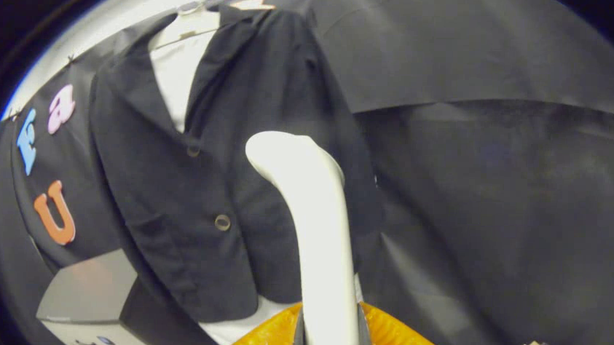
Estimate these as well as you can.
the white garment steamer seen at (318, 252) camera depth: 0.118 metres
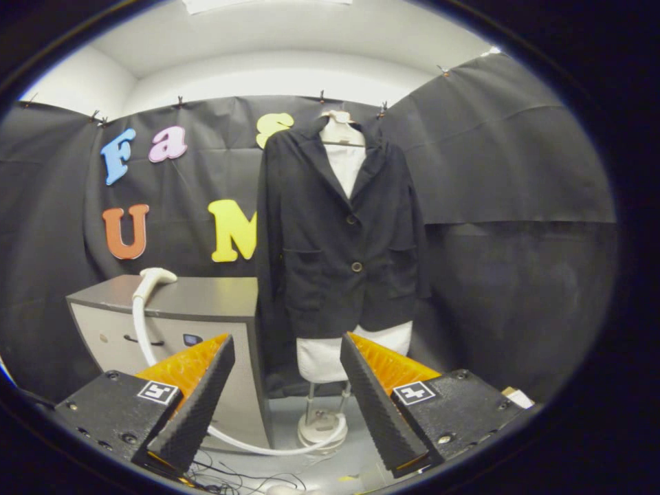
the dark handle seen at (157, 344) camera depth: 0.322 metres
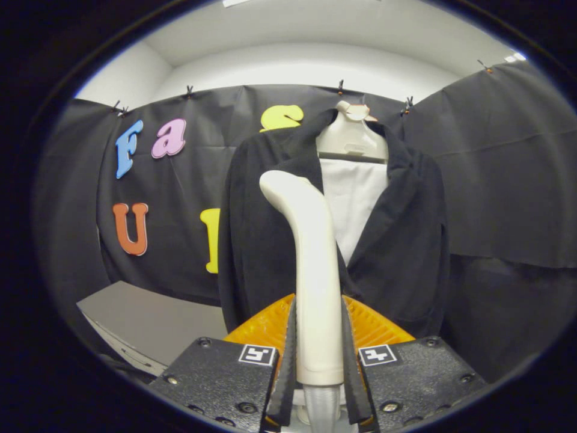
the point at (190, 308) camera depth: 0.469 metres
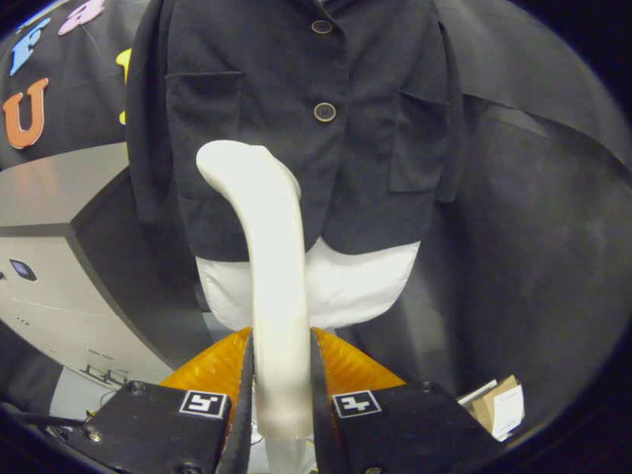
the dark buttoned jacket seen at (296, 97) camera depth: 0.198 metres
